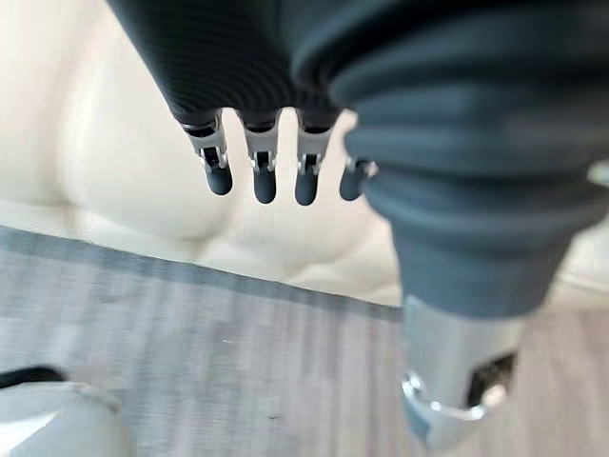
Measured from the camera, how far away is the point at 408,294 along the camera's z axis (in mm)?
68

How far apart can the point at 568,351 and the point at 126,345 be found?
5.542 feet

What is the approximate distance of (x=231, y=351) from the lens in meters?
0.651

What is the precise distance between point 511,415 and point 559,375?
0.405 meters

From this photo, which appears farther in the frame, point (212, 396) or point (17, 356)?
point (212, 396)

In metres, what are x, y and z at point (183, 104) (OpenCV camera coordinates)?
(-0.034, -0.038, 0.079)

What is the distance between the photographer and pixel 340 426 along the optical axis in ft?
2.409

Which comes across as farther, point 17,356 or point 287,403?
point 287,403

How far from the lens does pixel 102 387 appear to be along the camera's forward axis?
526 mm

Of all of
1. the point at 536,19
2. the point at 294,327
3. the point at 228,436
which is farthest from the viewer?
the point at 294,327

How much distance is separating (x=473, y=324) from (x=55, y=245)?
0.696m

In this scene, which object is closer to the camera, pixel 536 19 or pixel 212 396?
pixel 536 19

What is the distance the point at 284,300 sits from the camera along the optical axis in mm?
742

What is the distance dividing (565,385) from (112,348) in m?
1.634

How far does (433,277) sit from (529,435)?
1.407m

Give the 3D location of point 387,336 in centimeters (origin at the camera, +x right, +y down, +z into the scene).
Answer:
(22.6, 26.5, 86.6)

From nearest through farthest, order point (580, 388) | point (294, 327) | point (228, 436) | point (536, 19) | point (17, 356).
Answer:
point (536, 19) < point (17, 356) < point (228, 436) < point (294, 327) < point (580, 388)

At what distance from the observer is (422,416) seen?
0.282 feet

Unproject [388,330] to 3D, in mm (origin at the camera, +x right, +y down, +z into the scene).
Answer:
(230, 251, 873)

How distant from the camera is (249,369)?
66.1 centimetres

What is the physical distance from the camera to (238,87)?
2.81 inches

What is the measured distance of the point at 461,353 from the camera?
2.71 inches

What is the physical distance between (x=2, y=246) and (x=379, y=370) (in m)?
0.861
